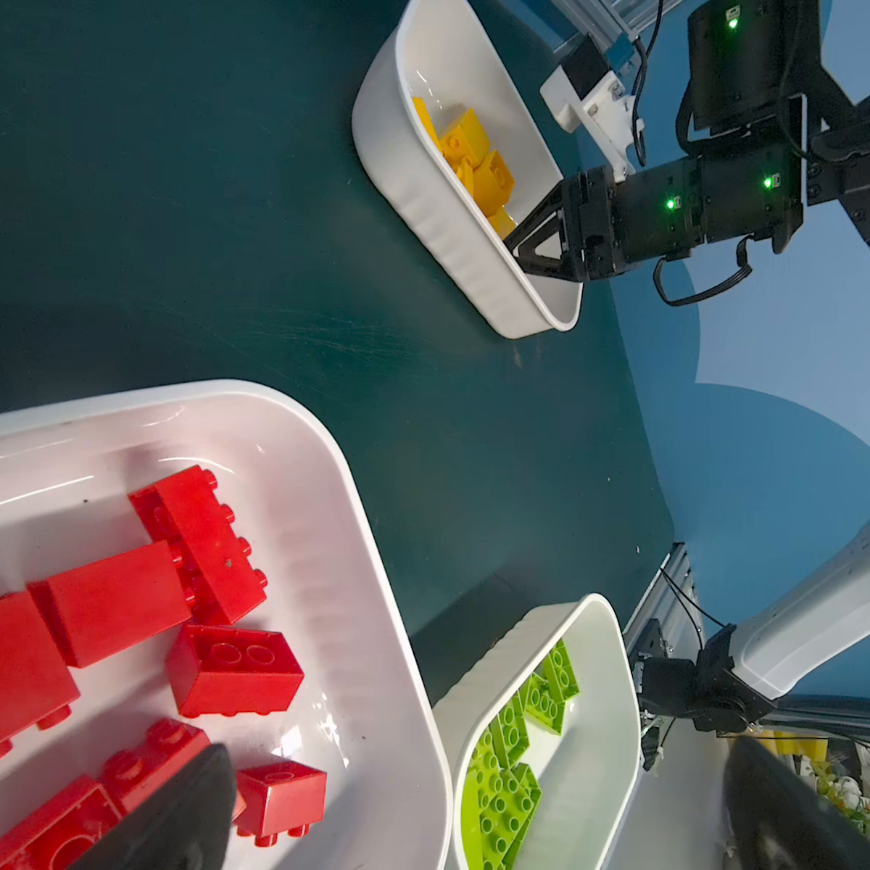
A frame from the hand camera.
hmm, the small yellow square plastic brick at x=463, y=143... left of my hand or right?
Hmm, left.

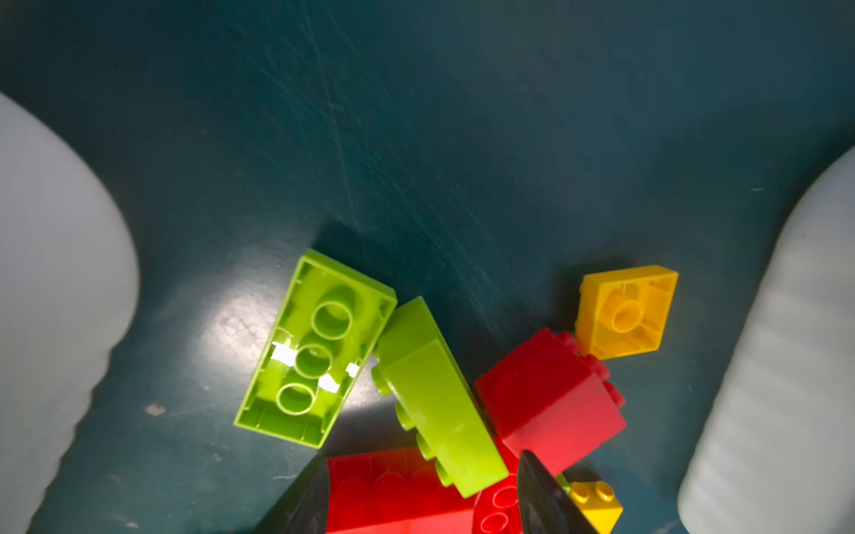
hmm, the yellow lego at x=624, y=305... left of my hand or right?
Hmm, right.

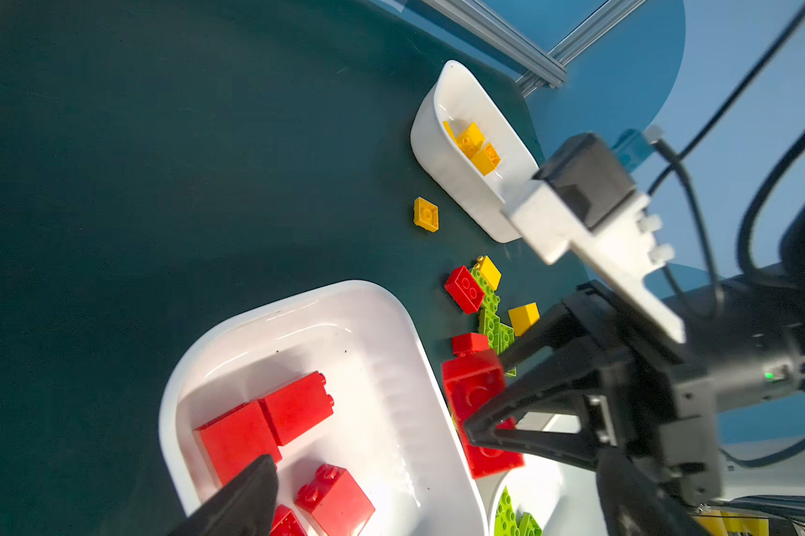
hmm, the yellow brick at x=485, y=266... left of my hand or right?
Hmm, right.

